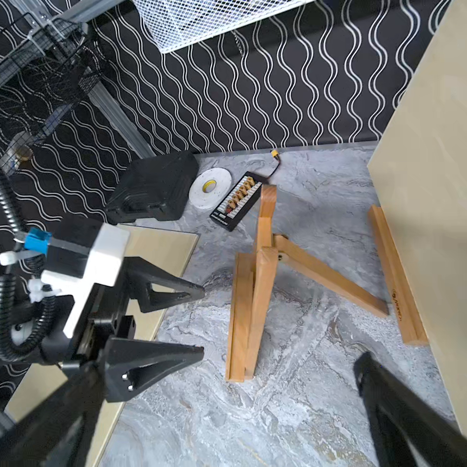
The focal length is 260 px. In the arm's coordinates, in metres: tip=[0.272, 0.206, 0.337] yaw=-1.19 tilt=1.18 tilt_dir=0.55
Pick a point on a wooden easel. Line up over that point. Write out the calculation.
Wooden easel: pixel (270, 257)
Going straight down, the gripper lands at: (333, 436)
Gap right in the image: about -0.002 m
Gap up in the image: about 0.097 m
Image right, in the arm's axes = (cos(yaw), sin(yaw)) = (cos(-1.19), sin(-1.19)) = (0.372, -0.928)
Image up, in the arm's axes = (-sin(yaw), cos(yaw)) = (0.928, 0.372)
Move = gap right * image right + gap up * image up = -0.002 * (0.372, -0.928) + 0.097 * (0.928, 0.372) = (0.089, 0.038) m
Target = tip + move = (0.272, 0.206) + (0.089, 0.038) = (0.361, 0.244) m
Distance to move = sqrt(0.089^2 + 0.038^2) = 0.097 m
Already lined up (within 0.02 m)? 0.097 >= 0.02, so no
